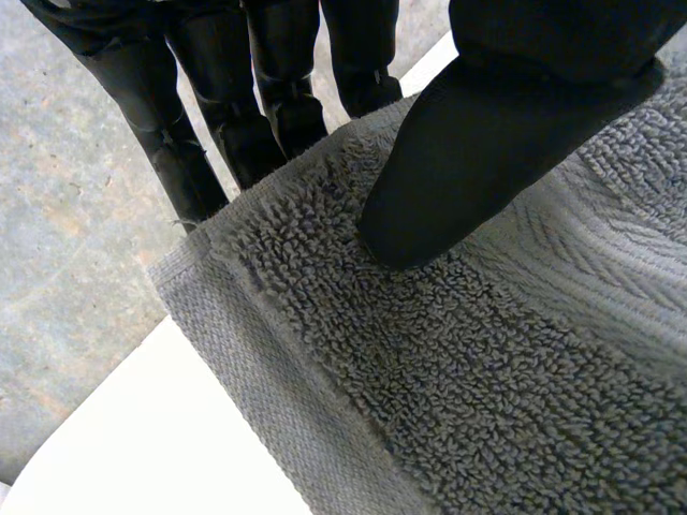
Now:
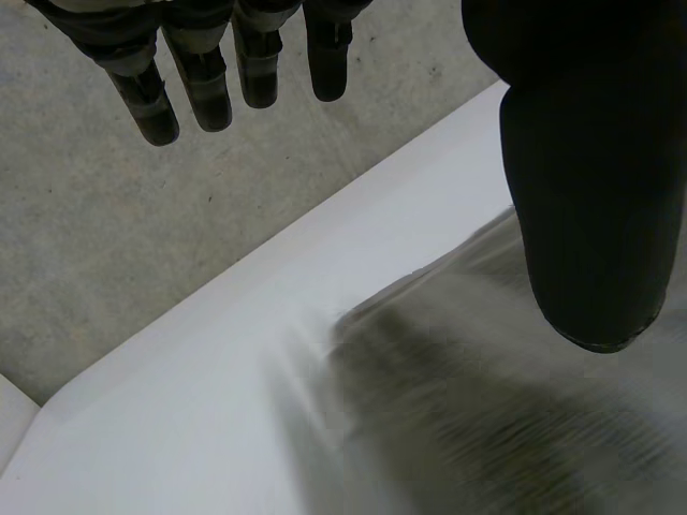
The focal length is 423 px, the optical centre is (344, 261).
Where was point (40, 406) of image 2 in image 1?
[10, 485]
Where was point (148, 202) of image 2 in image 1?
[94, 205]
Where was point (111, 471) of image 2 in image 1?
out of view
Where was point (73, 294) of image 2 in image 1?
[21, 339]
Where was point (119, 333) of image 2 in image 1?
[93, 374]
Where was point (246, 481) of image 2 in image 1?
out of view
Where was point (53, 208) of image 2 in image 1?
out of view
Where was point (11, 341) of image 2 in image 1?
out of view
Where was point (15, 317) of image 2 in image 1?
out of view
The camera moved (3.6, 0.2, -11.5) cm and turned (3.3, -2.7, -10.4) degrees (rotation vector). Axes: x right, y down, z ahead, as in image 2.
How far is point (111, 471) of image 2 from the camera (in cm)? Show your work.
Match in image 1: out of view, so can't triangulate
Depth ~ 32.5 cm
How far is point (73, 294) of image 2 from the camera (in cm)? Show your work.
Match in image 1: (21, 339)
Lens distortion: small
Without the rotation = (21, 339) rotated by (-3.3, 2.7, 10.4) degrees = (38, 305)
Disparity in x = 38 - 73 = -35 px
Pixels from centre = 38 - 344 = -306 px
Depth = (focal length * move right - pixels from centre * move ahead) / disparity = (423 * 3.6 - (-306) * (-11.5)) / (-35) = (1522.8 - 3519) / (-35) = -1996.2 / (-35) = 57.0 cm
